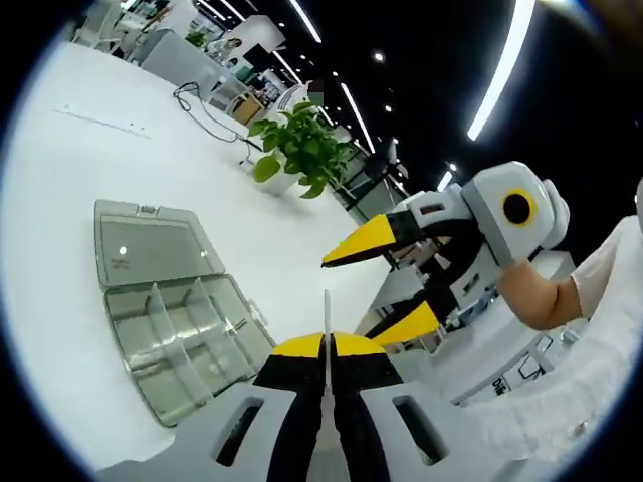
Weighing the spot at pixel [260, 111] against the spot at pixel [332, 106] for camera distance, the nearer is the spot at pixel [260, 111].
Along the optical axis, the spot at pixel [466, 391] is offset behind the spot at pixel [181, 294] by 929mm.
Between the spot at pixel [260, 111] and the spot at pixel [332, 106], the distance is 2076mm.
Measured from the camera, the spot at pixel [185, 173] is 356mm away.
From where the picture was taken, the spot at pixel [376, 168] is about 2071mm away.
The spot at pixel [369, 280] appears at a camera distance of 902mm.
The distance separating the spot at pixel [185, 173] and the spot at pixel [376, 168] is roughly 1993mm.
